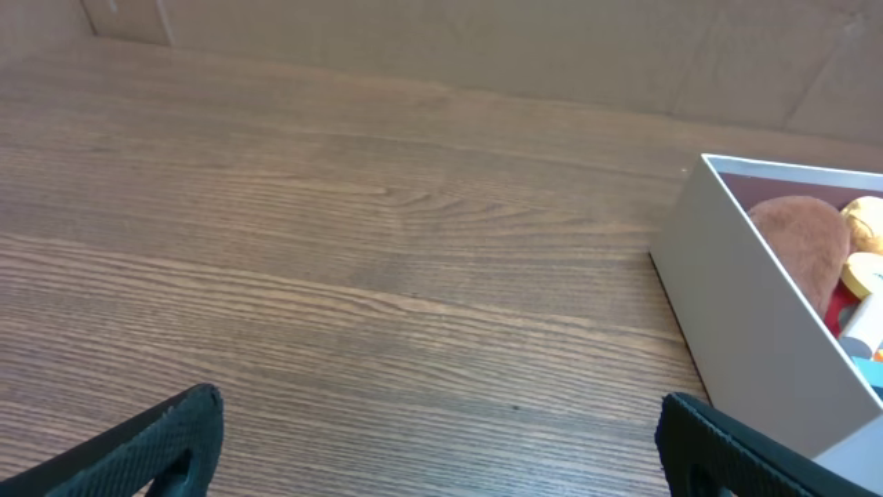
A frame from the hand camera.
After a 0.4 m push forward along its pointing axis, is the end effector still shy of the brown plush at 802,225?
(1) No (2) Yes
1
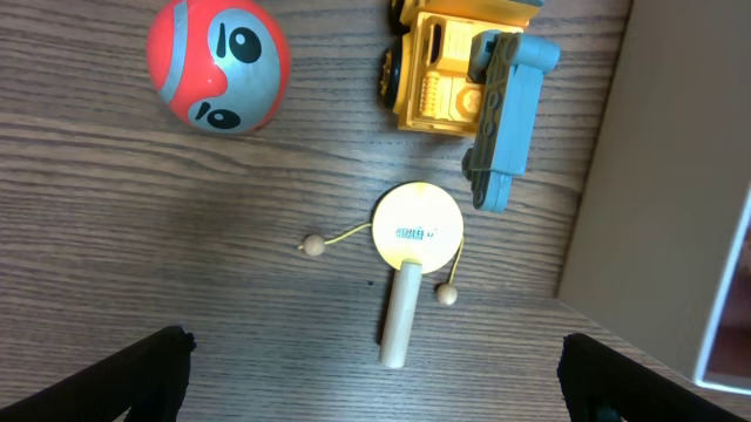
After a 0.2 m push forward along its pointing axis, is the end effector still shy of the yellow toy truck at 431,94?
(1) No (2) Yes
1
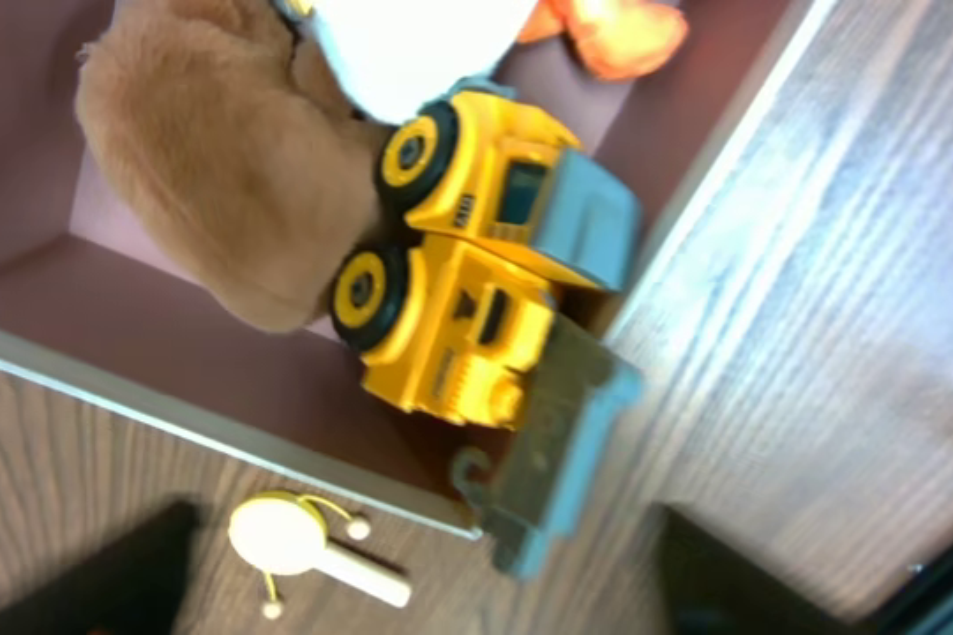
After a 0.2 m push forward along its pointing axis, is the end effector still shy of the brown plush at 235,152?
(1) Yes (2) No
2
